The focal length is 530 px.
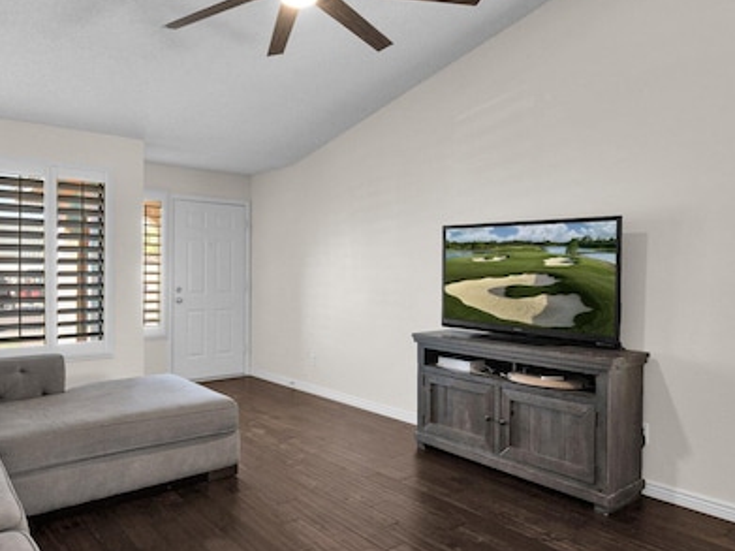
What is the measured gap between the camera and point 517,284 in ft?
11.6

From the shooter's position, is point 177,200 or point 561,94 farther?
point 177,200

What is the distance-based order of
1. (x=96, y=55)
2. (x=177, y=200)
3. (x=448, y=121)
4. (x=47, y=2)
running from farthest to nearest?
1. (x=177, y=200)
2. (x=448, y=121)
3. (x=96, y=55)
4. (x=47, y=2)

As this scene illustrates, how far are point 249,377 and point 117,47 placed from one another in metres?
3.98

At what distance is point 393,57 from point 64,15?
7.15 ft

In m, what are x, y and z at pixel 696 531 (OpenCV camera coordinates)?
(1.58, 1.25, 2.83)

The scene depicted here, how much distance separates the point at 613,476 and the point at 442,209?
2166mm

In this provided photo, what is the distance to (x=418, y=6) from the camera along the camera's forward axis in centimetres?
337

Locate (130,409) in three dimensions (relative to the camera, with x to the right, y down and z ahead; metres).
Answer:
(-1.30, 0.73, 2.77)

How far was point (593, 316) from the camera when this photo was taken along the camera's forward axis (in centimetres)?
326

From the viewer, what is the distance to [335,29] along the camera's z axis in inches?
134

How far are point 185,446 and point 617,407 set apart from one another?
2355 mm

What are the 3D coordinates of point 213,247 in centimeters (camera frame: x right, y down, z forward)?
(-177, -32, 590)

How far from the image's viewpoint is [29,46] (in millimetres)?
2964

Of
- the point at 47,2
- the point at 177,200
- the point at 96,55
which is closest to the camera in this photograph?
the point at 47,2

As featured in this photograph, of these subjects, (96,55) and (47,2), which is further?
(96,55)

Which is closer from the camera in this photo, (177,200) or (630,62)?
(630,62)

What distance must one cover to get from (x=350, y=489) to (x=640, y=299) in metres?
2.00

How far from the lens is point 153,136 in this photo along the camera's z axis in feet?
14.8

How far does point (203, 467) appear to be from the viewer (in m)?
2.95

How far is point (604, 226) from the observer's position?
3203mm

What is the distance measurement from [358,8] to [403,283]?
2.14m

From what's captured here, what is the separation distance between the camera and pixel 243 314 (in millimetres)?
6193
